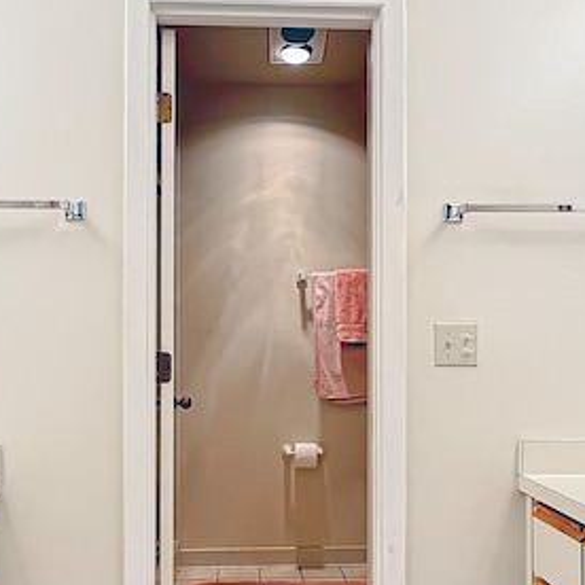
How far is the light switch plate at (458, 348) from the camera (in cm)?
181.6
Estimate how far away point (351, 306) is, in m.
3.26
